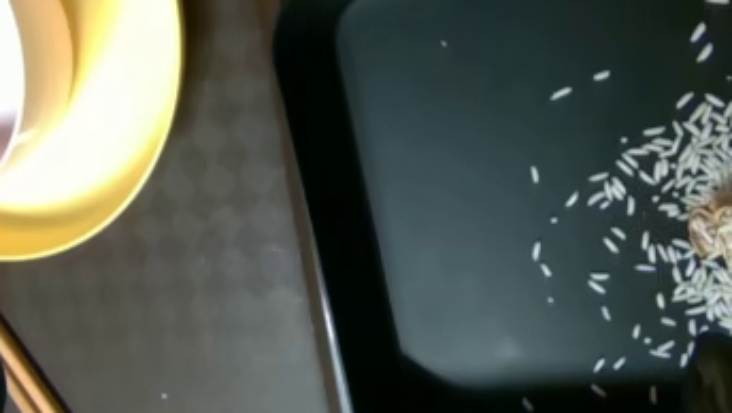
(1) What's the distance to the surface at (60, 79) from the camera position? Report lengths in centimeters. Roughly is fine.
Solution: 25 centimeters
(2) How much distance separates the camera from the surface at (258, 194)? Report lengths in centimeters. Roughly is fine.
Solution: 27 centimeters
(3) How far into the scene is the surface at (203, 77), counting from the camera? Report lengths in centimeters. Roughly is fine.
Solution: 26 centimeters
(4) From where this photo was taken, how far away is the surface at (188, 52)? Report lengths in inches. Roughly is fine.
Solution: 10 inches
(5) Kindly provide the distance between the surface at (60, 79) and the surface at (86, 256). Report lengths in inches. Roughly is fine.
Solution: 3 inches
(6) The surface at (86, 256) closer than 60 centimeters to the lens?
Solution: yep
